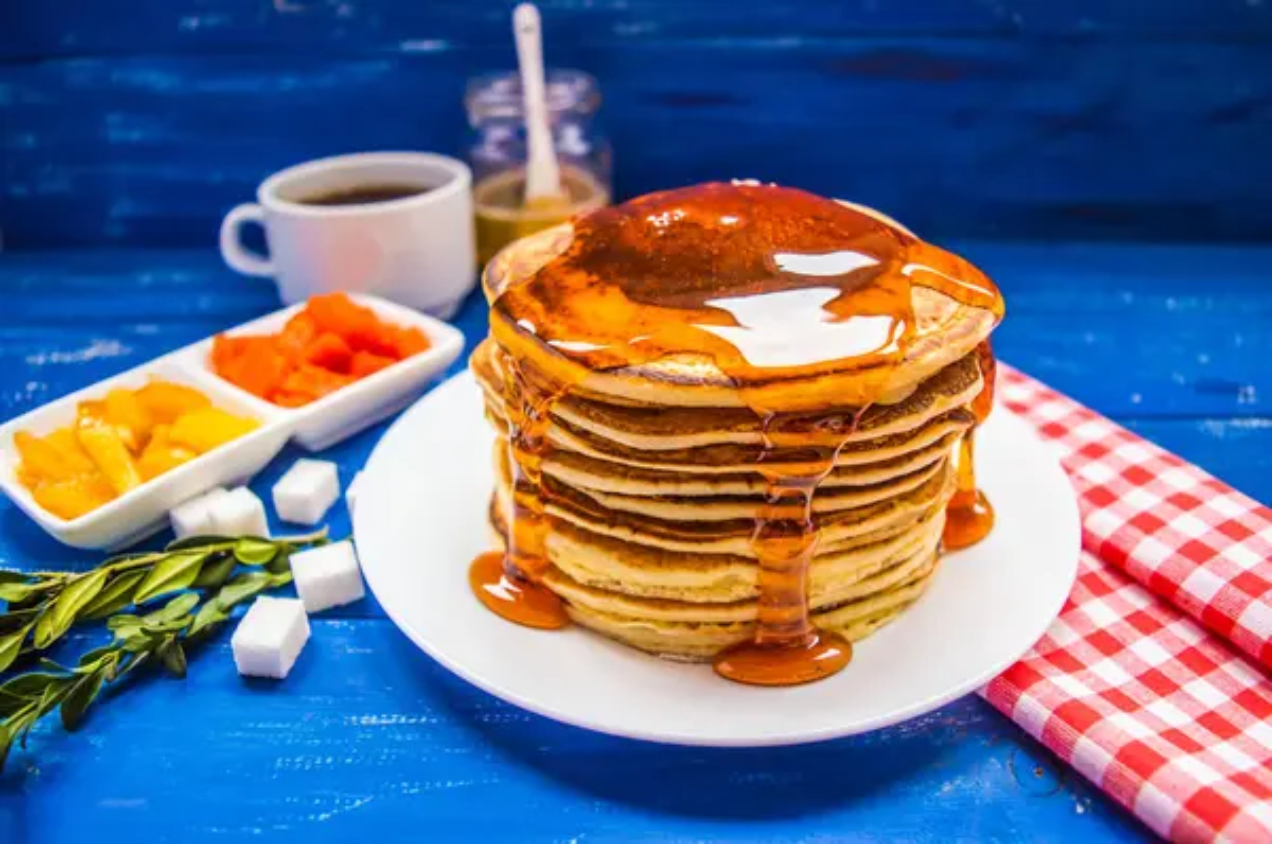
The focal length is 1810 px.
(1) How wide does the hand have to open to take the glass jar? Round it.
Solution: 3 inches
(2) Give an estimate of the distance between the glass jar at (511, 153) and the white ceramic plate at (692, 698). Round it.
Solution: 14 inches
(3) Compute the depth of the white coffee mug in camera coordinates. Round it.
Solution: 28 inches
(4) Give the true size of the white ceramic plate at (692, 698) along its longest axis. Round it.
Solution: 8 inches
